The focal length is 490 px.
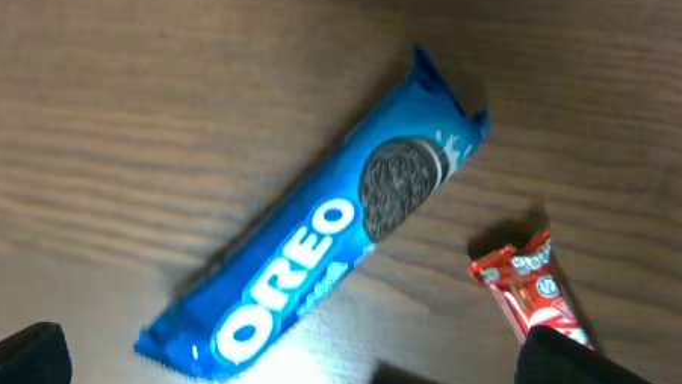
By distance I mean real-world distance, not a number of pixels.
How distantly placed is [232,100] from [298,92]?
3.3cm

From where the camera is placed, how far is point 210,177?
0.242 metres

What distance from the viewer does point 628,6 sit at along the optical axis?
231 mm

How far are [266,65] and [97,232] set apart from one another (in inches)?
4.86

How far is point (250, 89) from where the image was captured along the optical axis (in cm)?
23.8

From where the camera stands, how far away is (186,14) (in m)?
0.236

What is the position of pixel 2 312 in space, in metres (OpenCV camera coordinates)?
(-0.185, 0.066, 0.251)

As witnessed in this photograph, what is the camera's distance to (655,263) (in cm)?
23.9

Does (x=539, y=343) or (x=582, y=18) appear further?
(x=582, y=18)

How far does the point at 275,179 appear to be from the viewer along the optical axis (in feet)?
0.791

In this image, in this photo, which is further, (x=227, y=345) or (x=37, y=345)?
(x=227, y=345)

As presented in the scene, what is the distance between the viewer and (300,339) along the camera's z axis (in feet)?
0.809

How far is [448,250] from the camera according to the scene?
241 mm

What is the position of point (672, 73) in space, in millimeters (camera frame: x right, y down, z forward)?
(147, -53, 233)

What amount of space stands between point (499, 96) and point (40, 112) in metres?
0.232

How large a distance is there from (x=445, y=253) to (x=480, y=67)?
89 millimetres

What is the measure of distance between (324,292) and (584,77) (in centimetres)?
15.3

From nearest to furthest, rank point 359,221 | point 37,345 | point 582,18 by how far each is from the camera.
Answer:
1. point 37,345
2. point 359,221
3. point 582,18

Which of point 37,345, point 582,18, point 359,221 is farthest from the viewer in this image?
point 582,18

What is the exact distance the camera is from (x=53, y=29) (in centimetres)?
23.8

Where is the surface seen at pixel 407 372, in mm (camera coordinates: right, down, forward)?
(31, 88, 246)

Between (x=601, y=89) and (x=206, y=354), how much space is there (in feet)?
0.698

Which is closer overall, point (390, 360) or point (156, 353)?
point (156, 353)
